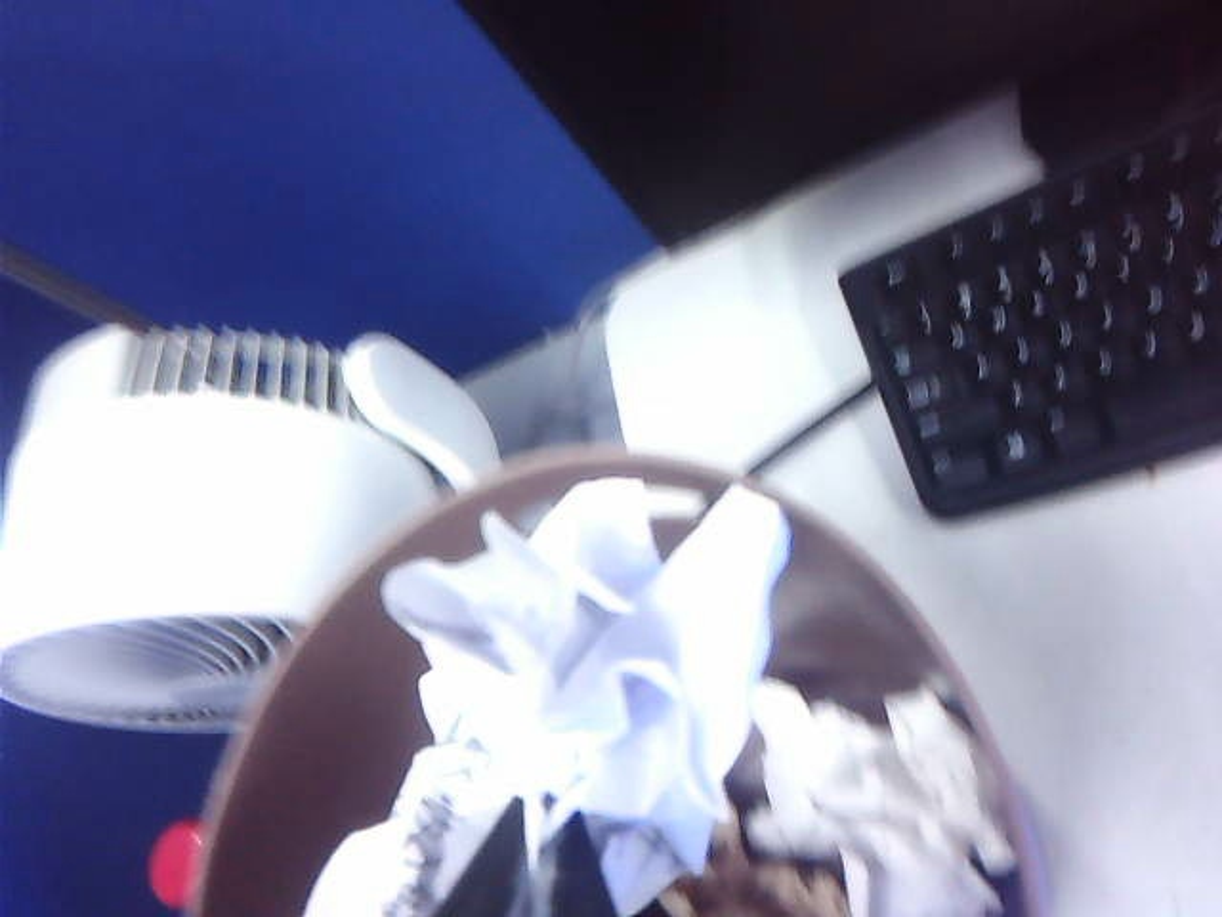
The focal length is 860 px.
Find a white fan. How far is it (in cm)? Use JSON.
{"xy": [201, 476], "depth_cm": 36.4}
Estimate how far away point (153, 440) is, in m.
0.369
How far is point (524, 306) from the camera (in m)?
0.618
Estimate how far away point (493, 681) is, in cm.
11.4
